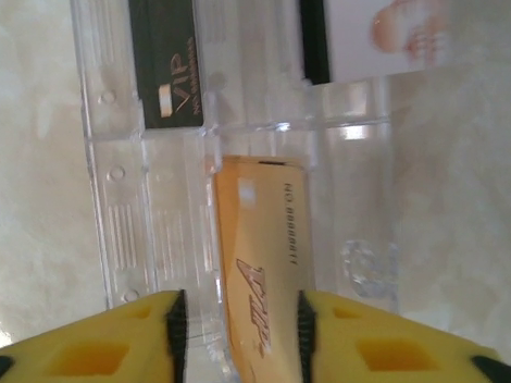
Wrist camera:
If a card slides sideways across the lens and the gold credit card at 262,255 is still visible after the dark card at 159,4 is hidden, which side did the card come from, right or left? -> Left.
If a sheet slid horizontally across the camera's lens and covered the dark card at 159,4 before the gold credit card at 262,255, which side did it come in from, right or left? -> Left.
